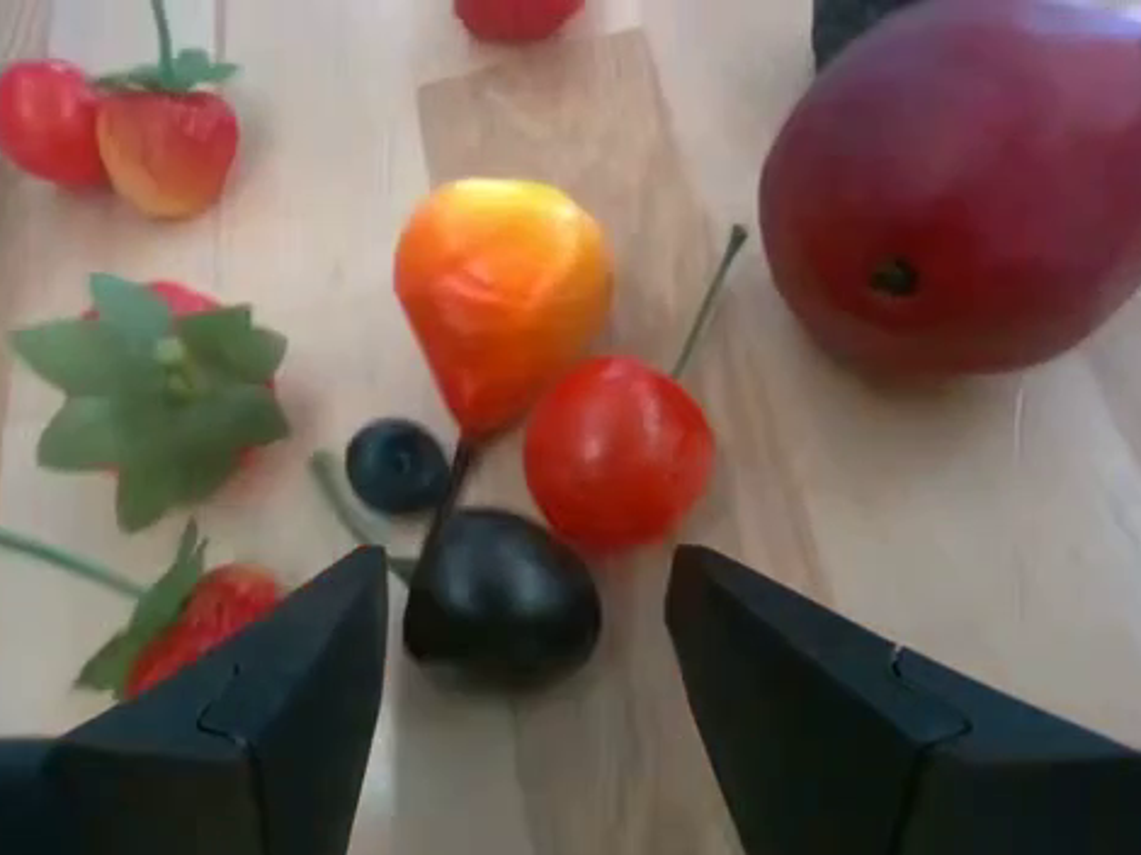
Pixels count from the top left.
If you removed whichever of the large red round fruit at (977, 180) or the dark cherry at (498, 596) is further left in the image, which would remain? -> the large red round fruit
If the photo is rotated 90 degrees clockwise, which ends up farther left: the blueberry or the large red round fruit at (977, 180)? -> the blueberry
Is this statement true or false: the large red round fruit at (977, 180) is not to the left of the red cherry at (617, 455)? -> true
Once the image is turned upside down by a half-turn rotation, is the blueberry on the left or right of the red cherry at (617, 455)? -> right
